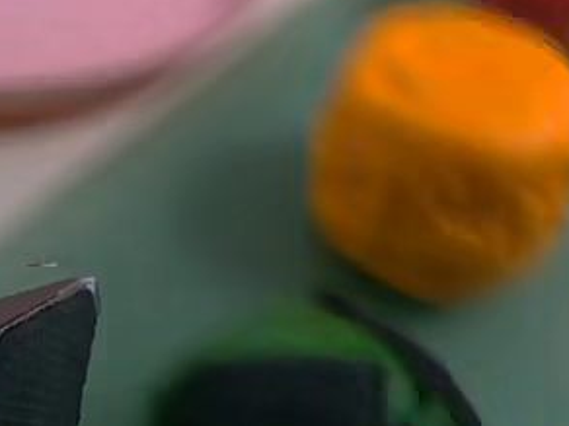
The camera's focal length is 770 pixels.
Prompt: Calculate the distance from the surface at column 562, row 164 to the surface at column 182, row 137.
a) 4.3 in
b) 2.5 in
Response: a)

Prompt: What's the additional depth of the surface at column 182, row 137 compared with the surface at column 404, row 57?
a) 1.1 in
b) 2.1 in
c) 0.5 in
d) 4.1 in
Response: b)

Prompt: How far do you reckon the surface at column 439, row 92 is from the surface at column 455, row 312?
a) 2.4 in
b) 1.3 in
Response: a)

